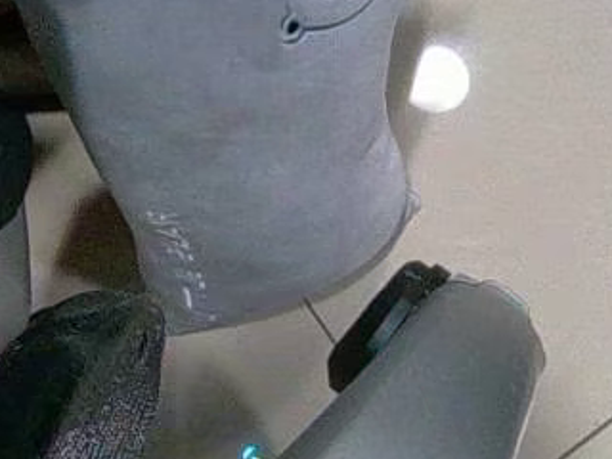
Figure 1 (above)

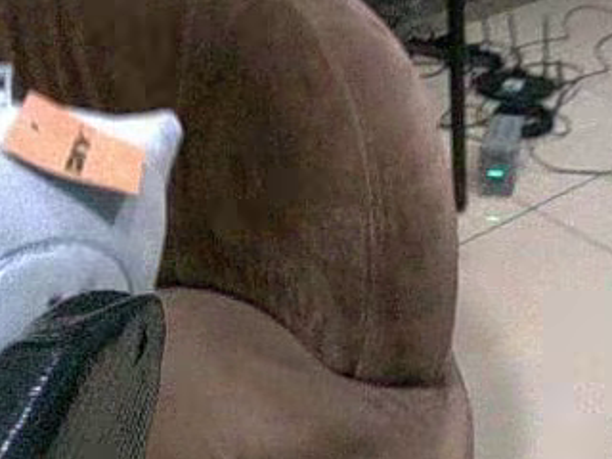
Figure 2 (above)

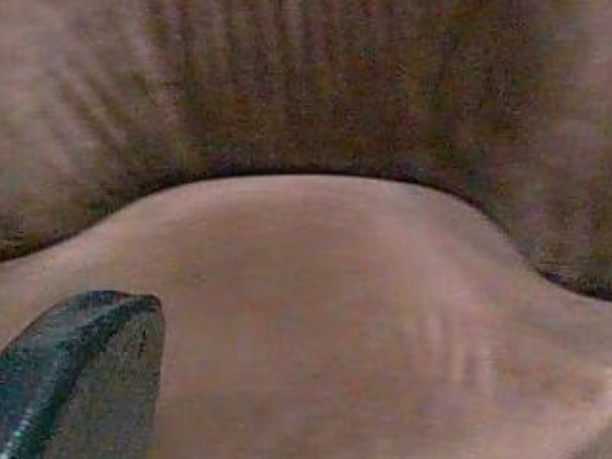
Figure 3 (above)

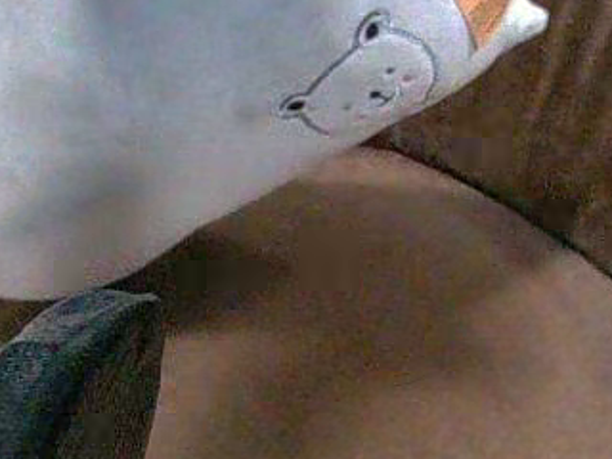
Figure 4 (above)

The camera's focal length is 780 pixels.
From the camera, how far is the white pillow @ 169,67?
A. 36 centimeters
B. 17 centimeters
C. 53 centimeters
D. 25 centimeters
A. 36 centimeters
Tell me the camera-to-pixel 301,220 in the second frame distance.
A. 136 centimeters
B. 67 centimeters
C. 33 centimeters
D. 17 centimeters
B. 67 centimeters
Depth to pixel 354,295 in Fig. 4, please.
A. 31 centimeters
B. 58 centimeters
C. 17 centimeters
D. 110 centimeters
B. 58 centimeters
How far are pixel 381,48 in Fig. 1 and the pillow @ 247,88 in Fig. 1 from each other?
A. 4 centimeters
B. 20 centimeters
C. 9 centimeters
C. 9 centimeters
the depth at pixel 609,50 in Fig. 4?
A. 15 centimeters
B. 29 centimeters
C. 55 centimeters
C. 55 centimeters
